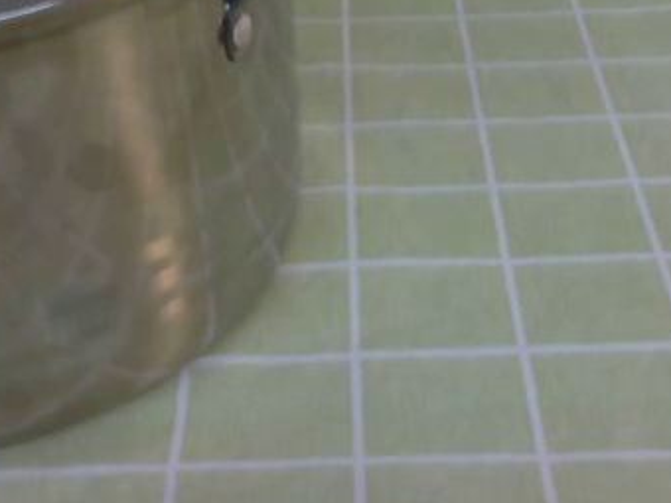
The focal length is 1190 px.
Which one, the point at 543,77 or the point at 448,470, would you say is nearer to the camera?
the point at 448,470

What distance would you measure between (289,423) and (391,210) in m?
0.093

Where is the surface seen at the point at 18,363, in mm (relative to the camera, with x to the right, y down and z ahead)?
(-77, 28, 296)

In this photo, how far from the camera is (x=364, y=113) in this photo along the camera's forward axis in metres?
0.422

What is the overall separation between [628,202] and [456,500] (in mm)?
134

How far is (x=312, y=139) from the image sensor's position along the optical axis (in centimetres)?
41.1

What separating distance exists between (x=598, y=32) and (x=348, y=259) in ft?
0.534

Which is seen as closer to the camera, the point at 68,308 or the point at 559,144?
the point at 68,308

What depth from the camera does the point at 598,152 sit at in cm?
40.6

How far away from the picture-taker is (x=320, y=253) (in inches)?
14.47

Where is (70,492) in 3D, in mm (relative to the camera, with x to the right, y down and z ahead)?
(-66, 60, 301)

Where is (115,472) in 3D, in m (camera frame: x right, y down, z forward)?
(-0.055, 0.056, 0.305)

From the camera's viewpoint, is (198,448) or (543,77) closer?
(198,448)

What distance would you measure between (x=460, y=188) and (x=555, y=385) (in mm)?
88

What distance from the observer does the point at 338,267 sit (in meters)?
0.363

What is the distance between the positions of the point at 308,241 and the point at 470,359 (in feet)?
0.223

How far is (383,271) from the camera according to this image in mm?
362

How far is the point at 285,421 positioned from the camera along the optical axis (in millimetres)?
318

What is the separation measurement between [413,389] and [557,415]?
3.9 centimetres

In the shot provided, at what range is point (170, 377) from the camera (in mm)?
328

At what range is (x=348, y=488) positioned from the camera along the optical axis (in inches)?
11.88
